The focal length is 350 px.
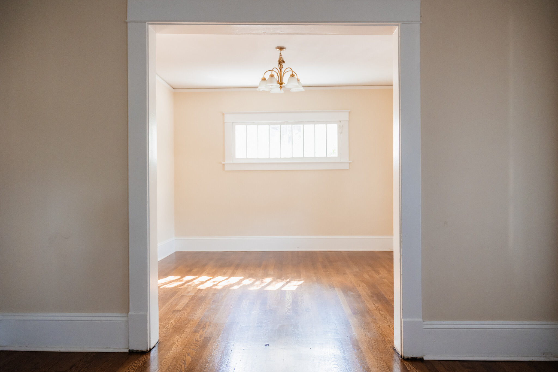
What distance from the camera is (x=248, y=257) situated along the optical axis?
5.00 meters

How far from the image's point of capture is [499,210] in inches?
83.7

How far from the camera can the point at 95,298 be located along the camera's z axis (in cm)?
218

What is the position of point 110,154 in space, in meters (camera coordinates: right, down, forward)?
(-1.03, -0.19, 2.16)

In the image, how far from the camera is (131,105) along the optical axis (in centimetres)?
213

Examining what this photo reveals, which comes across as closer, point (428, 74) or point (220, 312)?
point (428, 74)

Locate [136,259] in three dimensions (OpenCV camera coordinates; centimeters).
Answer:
(-86, 45, 214)

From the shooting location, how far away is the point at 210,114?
549 centimetres

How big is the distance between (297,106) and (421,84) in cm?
345

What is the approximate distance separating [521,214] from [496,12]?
1215mm

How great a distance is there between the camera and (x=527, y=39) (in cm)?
211

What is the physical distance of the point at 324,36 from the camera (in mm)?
3461

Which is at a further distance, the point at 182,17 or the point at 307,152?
the point at 307,152

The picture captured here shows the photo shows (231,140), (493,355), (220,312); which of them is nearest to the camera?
(493,355)

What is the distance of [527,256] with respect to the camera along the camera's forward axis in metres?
2.12

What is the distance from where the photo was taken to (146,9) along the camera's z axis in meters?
2.12

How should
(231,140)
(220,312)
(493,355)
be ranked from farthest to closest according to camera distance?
(231,140) → (220,312) → (493,355)

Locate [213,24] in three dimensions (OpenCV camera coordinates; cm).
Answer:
(-40, -98, 214)

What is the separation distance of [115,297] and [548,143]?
9.09 feet

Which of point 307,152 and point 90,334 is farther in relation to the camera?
point 307,152

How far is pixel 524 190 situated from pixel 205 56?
11.0 ft

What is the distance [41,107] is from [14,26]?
0.52 metres

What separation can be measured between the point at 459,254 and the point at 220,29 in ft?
6.58
